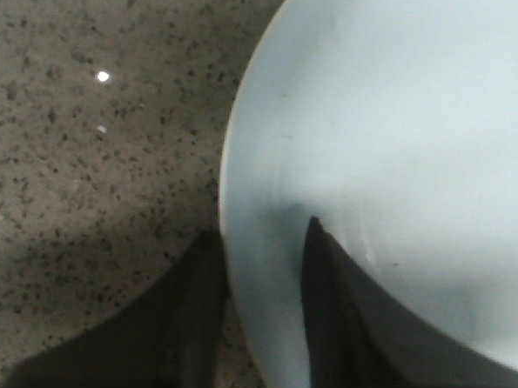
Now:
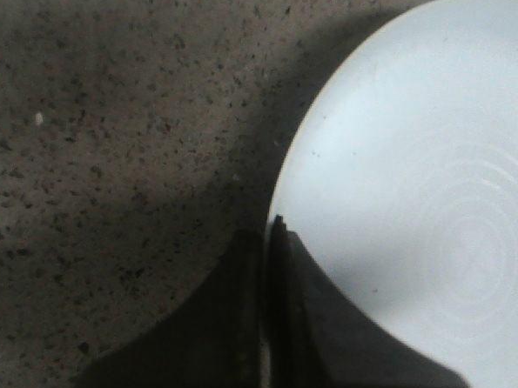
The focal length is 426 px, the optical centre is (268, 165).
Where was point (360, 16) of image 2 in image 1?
out of view
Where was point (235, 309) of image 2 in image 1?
on the gripper
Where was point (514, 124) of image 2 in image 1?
out of view
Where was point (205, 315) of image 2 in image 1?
on the gripper
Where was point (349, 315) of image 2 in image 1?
on the gripper
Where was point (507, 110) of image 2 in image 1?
out of view
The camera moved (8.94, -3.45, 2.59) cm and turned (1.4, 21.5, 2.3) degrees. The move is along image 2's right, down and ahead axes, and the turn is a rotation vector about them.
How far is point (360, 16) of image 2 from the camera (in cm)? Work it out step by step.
Same point in image 1: out of view, so can't triangulate
Depth by eye ≈ 17.7 cm
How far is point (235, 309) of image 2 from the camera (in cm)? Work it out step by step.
Same point in image 1: it moves with the camera, so can't triangulate
Depth by eye ≈ 7.8 cm
